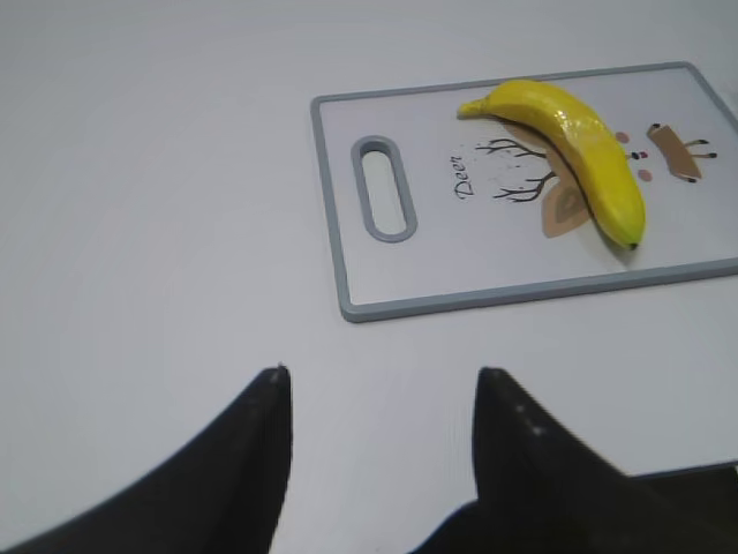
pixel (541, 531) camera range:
0.085 m
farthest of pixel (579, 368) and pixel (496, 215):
Pixel (496, 215)
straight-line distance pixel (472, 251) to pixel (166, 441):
0.240 m
